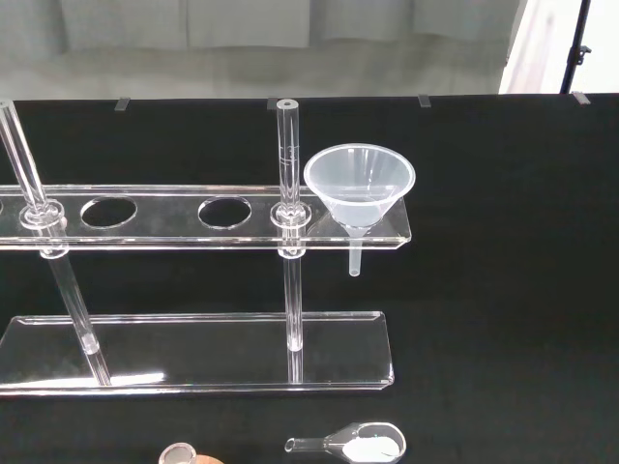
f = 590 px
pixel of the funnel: [360, 188]
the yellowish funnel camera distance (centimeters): No yellowish funnel visible.
